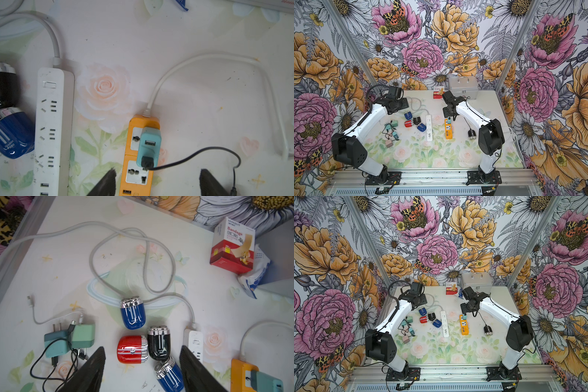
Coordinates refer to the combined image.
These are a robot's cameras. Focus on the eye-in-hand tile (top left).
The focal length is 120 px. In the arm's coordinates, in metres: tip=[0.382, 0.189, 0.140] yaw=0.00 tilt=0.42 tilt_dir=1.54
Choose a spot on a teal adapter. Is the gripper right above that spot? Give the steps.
Teal adapter: pixel (149, 145)
Going straight down, the gripper lands at: (157, 146)
Gap right in the image ≈ -0.010 m
Gap up in the image ≈ 0.002 m
Image right, in the arm's axes = (cos(yaw), sin(yaw)) = (cos(0.00), sin(0.00)) = (1.000, 0.000)
Image up, in the arm's axes = (-sin(yaw), cos(yaw)) = (0.000, 1.000)
Move = gap right × image right + gap up × image up = -0.010 × (1.000, 0.000) + 0.002 × (0.000, 1.000) = (-0.010, 0.002) m
Target = tip + move = (0.382, 0.189) + (-0.010, 0.002) = (0.372, 0.191) m
Length of the move = √((-0.010)² + 0.002²) = 0.010 m
Lined up (within 0.02 m)? 0.010 < 0.02, so yes
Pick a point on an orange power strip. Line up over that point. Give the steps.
Orange power strip: pixel (127, 157)
Going straight down, the gripper lands at: (157, 146)
Gap right in the image ≈ -0.048 m
Gap up in the image ≈ -0.032 m
Image right, in the arm's axes = (cos(yaw), sin(yaw)) = (cos(0.00), sin(0.00)) = (1.000, 0.000)
Image up, in the arm's axes = (-sin(yaw), cos(yaw)) = (0.000, 1.000)
Move = gap right × image right + gap up × image up = -0.048 × (1.000, 0.000) + (-0.032) × (0.000, 1.000) = (-0.048, -0.032) m
Target = tip + move = (0.382, 0.189) + (-0.048, -0.032) = (0.334, 0.157) m
Length of the move = √((-0.048)² + (-0.032)²) = 0.058 m
Lined up already (within 0.02 m)? 0.058 ≥ 0.02, so no
